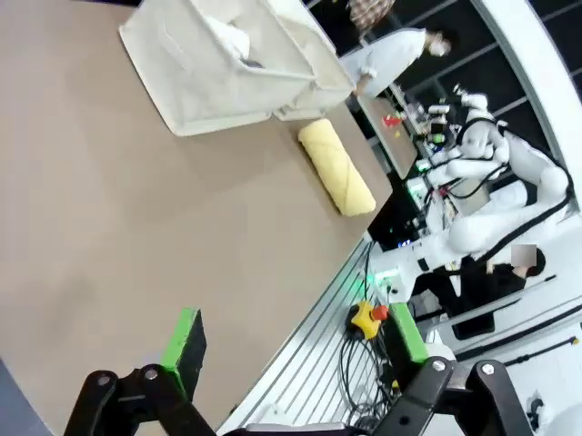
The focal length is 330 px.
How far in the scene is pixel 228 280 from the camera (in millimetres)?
397

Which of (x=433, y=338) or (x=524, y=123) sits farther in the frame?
(x=524, y=123)

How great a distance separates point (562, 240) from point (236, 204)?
398.5 centimetres

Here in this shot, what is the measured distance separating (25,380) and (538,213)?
112.2 centimetres

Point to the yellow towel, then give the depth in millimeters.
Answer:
[336, 168], 678 millimeters

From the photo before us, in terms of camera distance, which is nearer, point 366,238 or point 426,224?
point 366,238

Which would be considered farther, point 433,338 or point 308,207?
point 433,338

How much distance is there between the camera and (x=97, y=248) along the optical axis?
0.910 feet

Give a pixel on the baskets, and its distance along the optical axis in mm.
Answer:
[205,82], 375 mm

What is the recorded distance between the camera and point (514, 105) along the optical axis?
3446mm

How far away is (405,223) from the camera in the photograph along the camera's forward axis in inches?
79.60

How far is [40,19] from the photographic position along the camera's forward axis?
0.287m

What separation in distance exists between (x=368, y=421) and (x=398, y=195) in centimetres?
153.9

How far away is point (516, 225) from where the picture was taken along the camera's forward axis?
81.9 centimetres

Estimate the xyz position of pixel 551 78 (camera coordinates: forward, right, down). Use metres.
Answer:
(2.842, 3.211, -1.781)

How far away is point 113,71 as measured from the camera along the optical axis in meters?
0.370

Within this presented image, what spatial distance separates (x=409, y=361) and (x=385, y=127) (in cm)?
227.3

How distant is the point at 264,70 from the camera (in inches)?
15.33

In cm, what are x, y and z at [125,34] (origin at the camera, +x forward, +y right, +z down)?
(39.7, -25.0, -28.7)
